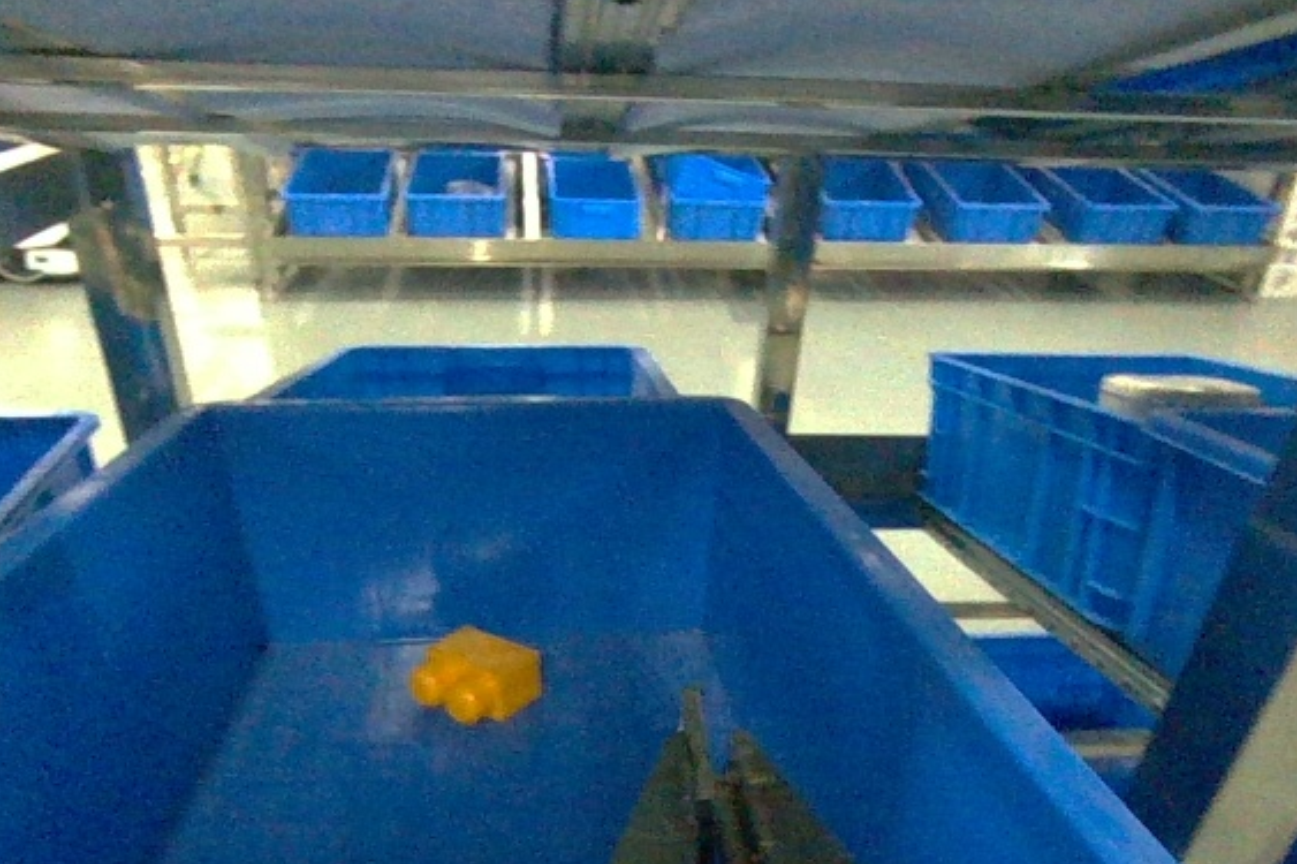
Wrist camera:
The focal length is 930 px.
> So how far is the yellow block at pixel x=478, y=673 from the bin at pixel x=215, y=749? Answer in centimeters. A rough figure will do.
15 centimeters
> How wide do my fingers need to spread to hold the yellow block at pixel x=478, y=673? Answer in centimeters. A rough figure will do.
7 centimeters
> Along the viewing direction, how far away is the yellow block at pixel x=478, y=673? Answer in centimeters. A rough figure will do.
56 centimeters
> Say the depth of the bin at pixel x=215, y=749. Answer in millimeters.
530 millimeters
